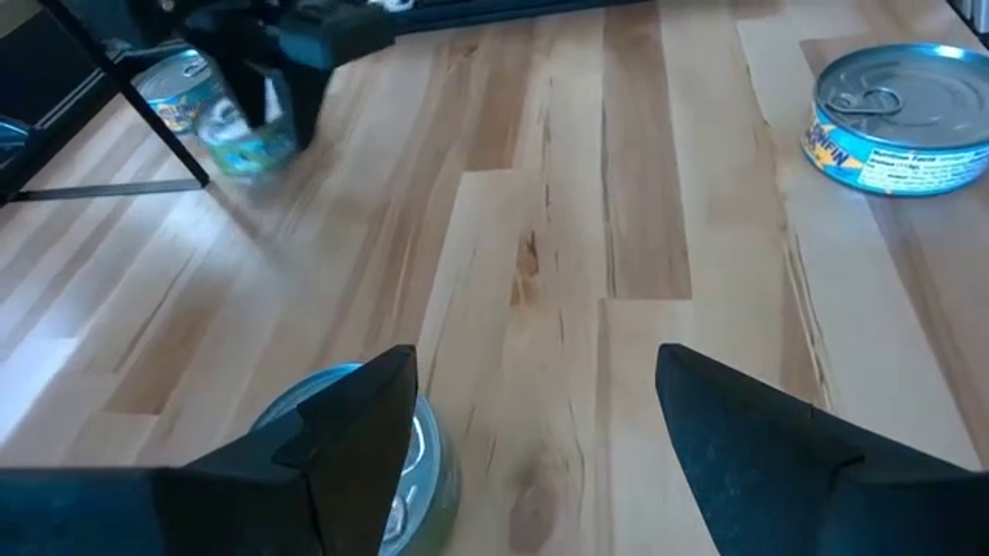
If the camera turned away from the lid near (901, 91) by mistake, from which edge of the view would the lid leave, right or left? Right.
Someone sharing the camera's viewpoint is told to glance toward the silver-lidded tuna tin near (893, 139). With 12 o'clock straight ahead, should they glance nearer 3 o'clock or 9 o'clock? 3 o'clock.
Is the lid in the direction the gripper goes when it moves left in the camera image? No.
